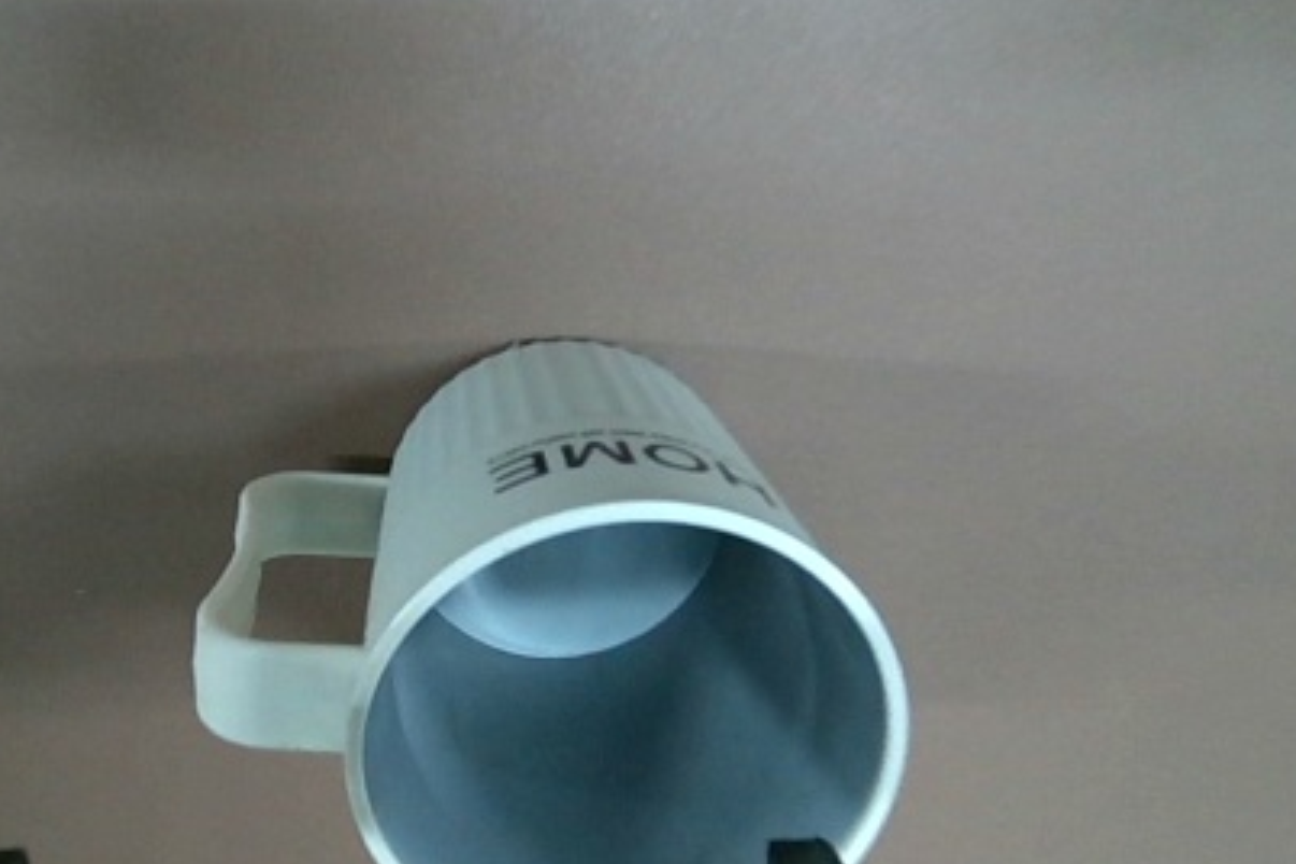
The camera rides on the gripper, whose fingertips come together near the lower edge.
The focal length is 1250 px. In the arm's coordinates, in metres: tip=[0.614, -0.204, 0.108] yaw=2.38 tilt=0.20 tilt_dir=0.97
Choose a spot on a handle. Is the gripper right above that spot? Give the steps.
Handle: at (262, 691)
Where the gripper would land: (410, 712)
Offset right in the image ≈ -0.022 m
Offset up in the image ≈ 0.007 m
Image right, in the arm's axes = (cos(yaw), sin(yaw)) = (cos(2.38), sin(2.38)) = (-0.724, 0.690)
Image up, in the arm's axes = (-sin(yaw), cos(yaw)) = (-0.690, -0.724)
Move = offset right · image right + offset up · image up = -0.022 · (-0.724, 0.690) + 0.007 · (-0.690, -0.724) = (0.011, -0.020) m
Target = tip + move = (0.614, -0.204) + (0.011, -0.020) = (0.625, -0.224) m
Length of the move = √(0.011² + (-0.020)²) = 0.023 m
Lined up (within 0.02 m)? 0.023 ≥ 0.02, so no
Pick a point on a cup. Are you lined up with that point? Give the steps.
Cup: at (620, 678)
Where the gripper would land: (410, 712)
Offset right in the image ≈ 0.044 m
Offset up in the image ≈ -0.030 m (measured in the arm's xy plane; from this camera angle, the point appears above the landing spot)
Image right, in the arm's axes = (cos(yaw), sin(yaw)) = (cos(2.38), sin(2.38)) = (-0.724, 0.690)
Image up, in the arm's axes = (-sin(yaw), cos(yaw)) = (-0.690, -0.724)
Move = offset right · image right + offset up · image up = 0.044 · (-0.724, 0.690) + (-0.030) · (-0.690, -0.724) = (-0.011, 0.052) m
Target = tip + move = (0.614, -0.204) + (-0.011, 0.052) = (0.603, -0.152) m
Length of the move = √((-0.011)² + 0.052²) = 0.053 m
Lined up (within 0.02 m)? 0.053 ≥ 0.02, so no
